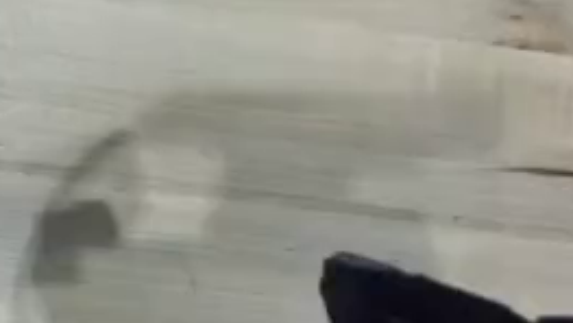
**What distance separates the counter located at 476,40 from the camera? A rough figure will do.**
42 centimeters

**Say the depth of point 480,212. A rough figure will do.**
43 centimeters

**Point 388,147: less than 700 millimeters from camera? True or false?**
True

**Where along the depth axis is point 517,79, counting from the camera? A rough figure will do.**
43 centimeters

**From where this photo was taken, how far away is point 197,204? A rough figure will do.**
40 centimeters

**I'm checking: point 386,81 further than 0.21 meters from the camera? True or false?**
True

